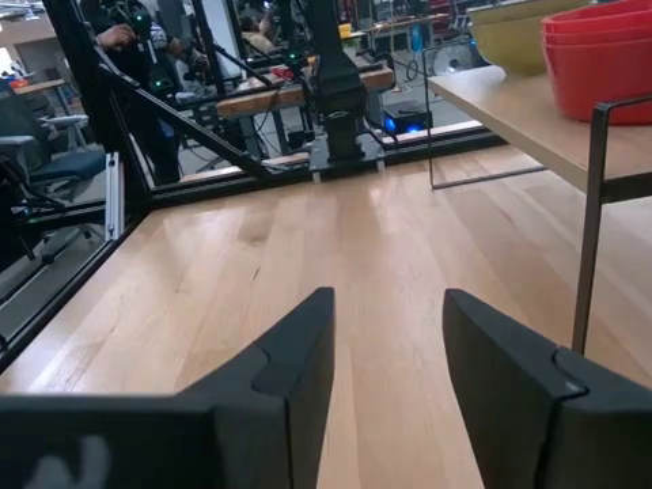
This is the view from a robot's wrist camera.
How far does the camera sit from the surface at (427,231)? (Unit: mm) 503 mm
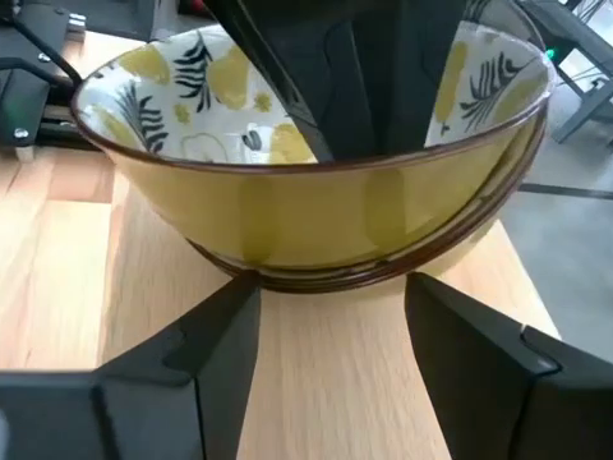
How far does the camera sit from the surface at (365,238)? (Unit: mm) 95 mm
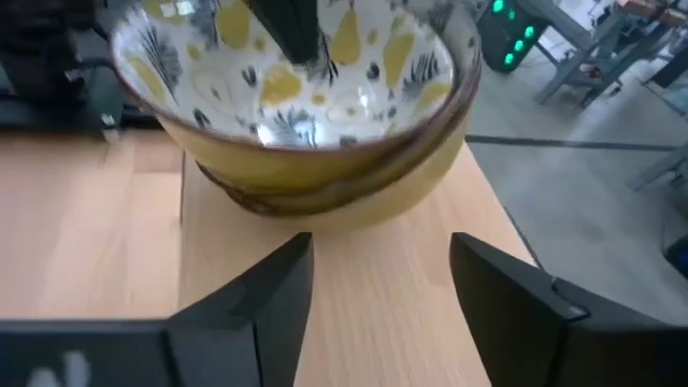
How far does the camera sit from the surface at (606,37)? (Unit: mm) 2285 mm
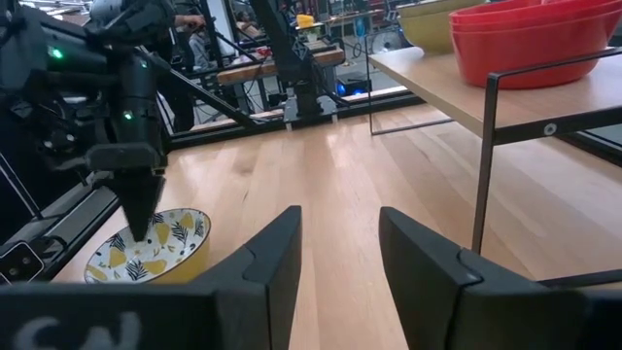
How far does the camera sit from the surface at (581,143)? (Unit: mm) 440 mm
